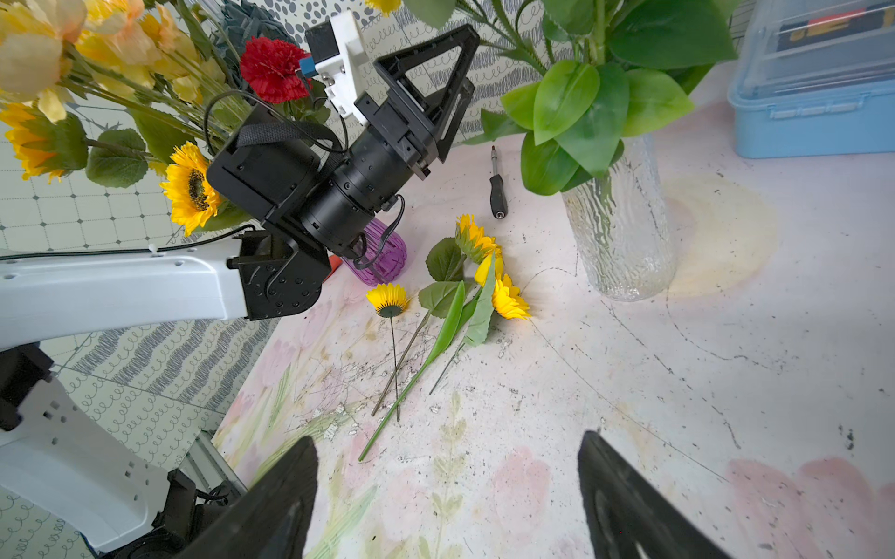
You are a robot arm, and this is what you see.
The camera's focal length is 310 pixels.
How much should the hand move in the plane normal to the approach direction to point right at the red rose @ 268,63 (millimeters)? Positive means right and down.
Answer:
(-178, -124)
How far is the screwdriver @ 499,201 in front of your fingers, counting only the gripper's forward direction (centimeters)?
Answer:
42.7
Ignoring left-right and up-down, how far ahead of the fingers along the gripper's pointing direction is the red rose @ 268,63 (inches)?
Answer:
12.0
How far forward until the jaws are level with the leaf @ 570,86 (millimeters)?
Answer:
138
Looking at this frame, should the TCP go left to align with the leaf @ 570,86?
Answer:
nope
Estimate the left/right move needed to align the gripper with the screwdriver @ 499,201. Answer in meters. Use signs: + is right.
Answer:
0.084
